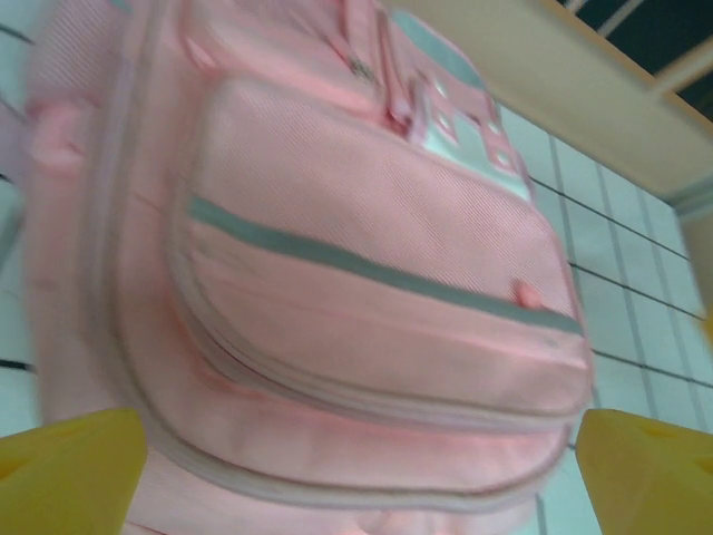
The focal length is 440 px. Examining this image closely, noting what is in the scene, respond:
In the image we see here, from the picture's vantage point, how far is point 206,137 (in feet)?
0.59

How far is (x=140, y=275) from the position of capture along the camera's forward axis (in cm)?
15.9

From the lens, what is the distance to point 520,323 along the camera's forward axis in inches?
8.77

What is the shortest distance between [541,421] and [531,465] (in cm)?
2.4

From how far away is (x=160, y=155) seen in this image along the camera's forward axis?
0.18m

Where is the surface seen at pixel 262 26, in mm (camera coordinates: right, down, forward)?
(-51, -136, 244)

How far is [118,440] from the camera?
8.6 centimetres

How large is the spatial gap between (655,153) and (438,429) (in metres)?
0.67

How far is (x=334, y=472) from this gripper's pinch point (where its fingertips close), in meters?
0.08

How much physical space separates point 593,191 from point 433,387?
528 millimetres

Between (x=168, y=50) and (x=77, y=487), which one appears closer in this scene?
(x=77, y=487)

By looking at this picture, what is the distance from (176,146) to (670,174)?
77.6 centimetres

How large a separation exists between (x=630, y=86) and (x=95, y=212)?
63.1cm

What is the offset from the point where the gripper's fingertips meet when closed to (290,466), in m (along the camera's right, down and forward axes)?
(-0.024, 0.034, 0.059)

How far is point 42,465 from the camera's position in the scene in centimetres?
6.8

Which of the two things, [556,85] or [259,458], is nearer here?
[259,458]

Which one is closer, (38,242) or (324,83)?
(38,242)

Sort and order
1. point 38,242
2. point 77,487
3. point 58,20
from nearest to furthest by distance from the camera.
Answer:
point 77,487 → point 38,242 → point 58,20

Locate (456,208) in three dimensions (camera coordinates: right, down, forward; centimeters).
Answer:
(5.6, -3.4, 24.4)

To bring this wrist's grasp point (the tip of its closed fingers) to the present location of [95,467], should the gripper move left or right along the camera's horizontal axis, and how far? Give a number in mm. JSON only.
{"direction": "left", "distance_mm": 48}

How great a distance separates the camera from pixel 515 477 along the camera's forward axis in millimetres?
202

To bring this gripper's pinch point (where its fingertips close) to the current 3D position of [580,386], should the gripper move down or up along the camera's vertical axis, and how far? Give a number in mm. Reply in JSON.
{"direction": "down", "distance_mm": 24}

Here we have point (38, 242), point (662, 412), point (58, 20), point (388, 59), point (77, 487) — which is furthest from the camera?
point (662, 412)

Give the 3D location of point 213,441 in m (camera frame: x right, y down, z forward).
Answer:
(-0.047, 0.057, 0.145)

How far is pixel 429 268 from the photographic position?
213 millimetres

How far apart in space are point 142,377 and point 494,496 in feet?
0.51

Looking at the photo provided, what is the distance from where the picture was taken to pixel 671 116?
0.59 meters
